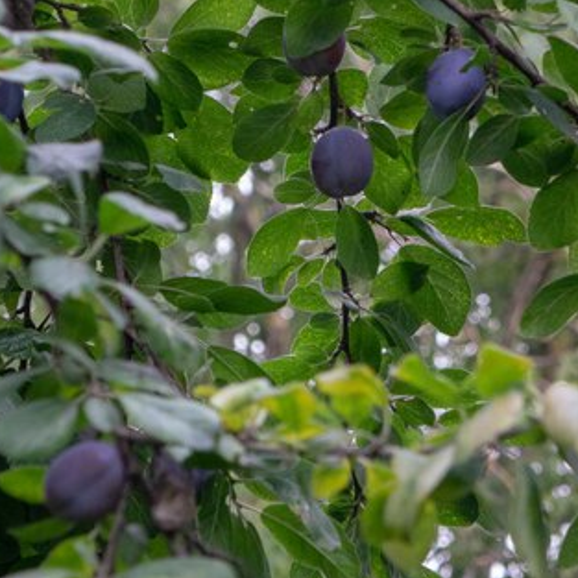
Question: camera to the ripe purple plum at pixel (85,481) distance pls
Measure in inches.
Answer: From the viewpoint of this photo, the ripe purple plum at pixel (85,481) is 44.5 in away.

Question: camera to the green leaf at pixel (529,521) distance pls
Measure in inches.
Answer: From the viewpoint of this photo, the green leaf at pixel (529,521) is 44.5 in away.

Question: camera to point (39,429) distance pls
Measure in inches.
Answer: From the viewpoint of this photo, point (39,429) is 44.8 in away.

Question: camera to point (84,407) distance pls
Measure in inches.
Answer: From the viewpoint of this photo, point (84,407) is 45.2 in away.

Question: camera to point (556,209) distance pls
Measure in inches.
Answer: From the viewpoint of this photo, point (556,209) is 63.3 in away.

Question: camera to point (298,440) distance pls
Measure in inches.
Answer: From the viewpoint of this photo, point (298,440) is 44.2 in away.

